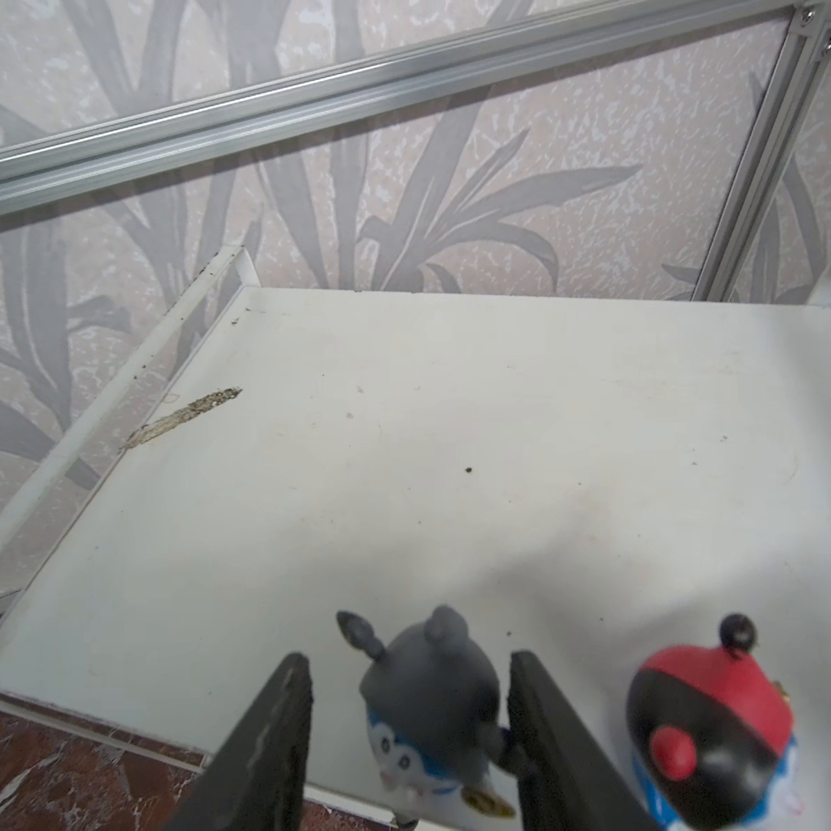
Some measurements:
Does the red-black-headed toy at x=710, y=719 appear on the right-hand side relative to the gripper? (yes/no)
Yes

how far left or right do the fingers have to go to be in line with the grey-headed toy at x=431, y=698
Reply in plain English.
Compared with the fingertips, the grey-headed toy at x=431, y=698 sits off to the side by 0.005 m to the right.

